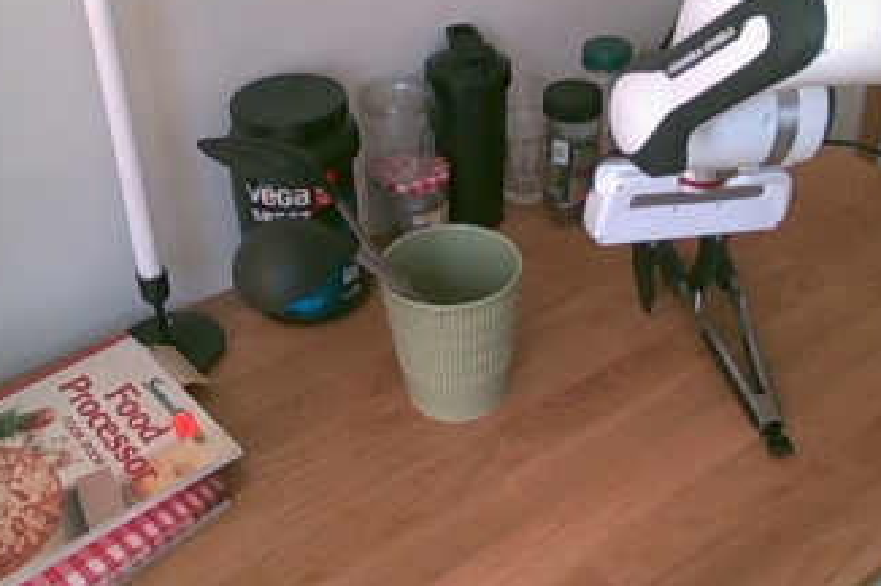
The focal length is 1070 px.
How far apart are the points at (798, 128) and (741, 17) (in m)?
0.16
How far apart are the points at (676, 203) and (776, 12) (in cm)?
34.5
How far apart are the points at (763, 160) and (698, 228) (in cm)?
18.0
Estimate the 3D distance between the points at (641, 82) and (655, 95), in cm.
2.1
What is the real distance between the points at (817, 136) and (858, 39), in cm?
20.3
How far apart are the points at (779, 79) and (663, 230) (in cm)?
33.4
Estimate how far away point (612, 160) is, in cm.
96.7
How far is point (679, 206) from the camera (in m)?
0.99
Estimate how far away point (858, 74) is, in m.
0.66
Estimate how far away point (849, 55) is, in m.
0.65
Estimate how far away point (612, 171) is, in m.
0.97
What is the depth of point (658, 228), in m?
1.00
